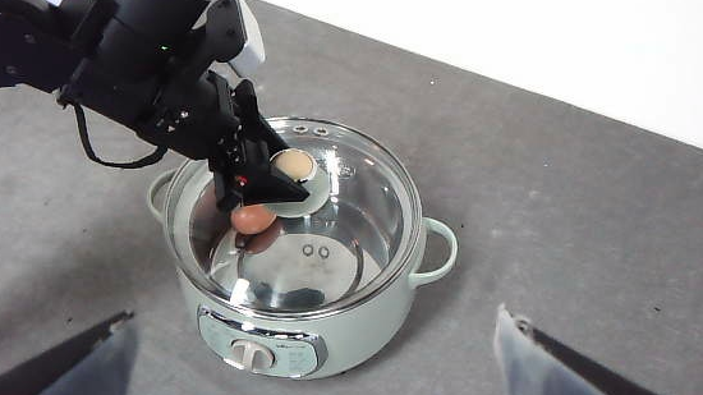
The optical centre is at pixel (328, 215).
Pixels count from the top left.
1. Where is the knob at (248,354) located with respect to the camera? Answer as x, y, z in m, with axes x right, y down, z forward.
(-0.068, 0.119, 0.492)
